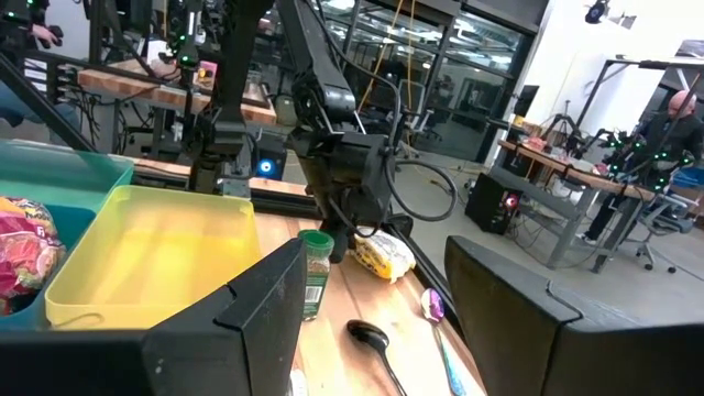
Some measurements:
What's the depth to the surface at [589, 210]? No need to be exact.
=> 3.2 m.
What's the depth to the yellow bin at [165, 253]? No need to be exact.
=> 0.5 m.
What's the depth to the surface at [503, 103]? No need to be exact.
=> 5.2 m.
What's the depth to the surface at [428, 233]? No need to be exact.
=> 3.1 m.
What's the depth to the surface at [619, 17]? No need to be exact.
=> 4.2 m.
